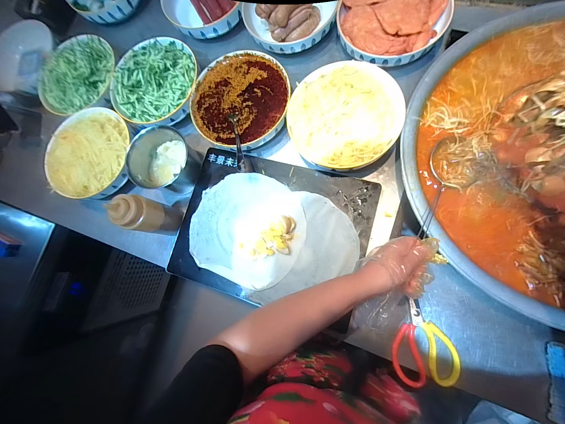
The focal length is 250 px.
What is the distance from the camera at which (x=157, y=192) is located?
2.019 ft

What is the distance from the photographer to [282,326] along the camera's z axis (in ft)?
1.079

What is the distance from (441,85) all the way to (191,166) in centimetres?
54.5

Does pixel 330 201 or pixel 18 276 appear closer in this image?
pixel 330 201

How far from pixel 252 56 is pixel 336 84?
0.213 metres

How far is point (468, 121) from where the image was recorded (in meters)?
0.467

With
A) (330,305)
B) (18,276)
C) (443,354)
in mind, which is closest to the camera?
(330,305)

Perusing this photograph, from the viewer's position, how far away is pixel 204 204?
0.557 metres

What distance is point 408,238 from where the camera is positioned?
39.3 centimetres

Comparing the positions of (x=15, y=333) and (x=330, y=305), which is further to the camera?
(x=15, y=333)

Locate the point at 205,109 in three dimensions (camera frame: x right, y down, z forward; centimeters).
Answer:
(-17.6, -23.2, 56.5)

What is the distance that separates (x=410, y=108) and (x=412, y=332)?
1.385ft

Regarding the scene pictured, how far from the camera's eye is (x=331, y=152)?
49.5 centimetres

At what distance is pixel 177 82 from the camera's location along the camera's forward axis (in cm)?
57.8

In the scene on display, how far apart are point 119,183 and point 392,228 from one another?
620 millimetres

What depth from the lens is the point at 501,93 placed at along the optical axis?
47.0cm

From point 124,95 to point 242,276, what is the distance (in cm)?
49.6

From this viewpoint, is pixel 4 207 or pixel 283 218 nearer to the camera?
pixel 283 218

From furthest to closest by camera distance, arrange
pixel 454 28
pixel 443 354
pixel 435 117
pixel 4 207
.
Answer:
pixel 4 207 → pixel 454 28 → pixel 435 117 → pixel 443 354

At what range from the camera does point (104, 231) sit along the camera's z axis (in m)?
0.615

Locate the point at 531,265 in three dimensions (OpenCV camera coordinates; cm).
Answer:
(41.5, 8.9, 41.4)

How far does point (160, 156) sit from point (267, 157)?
0.824 ft

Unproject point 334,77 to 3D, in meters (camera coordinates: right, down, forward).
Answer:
(0.104, -0.267, 0.496)
